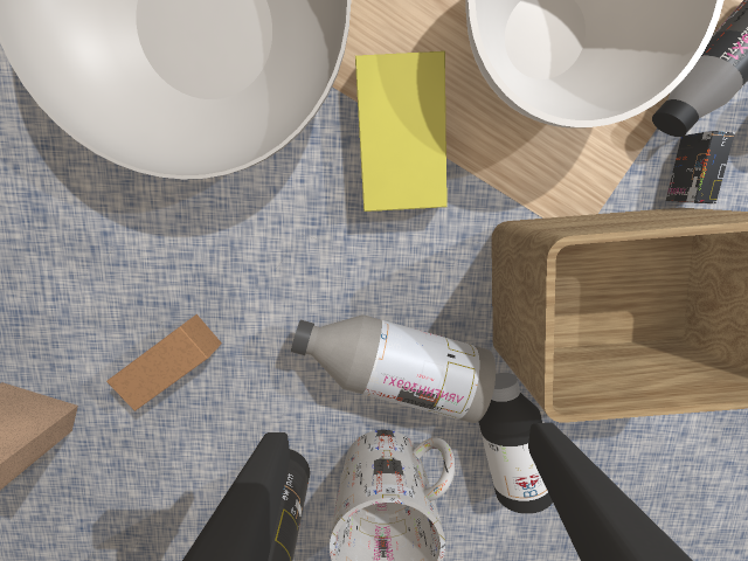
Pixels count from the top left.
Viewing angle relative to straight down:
13 deg
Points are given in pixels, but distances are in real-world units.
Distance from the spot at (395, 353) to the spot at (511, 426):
13.0 centimetres
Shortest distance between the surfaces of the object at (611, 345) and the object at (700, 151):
0.5 centimetres
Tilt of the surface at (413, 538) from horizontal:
86 deg
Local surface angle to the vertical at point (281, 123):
49 deg
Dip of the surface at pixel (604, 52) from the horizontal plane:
48 deg
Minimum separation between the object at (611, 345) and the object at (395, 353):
1.1 centimetres
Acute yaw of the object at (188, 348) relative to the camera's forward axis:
58 deg
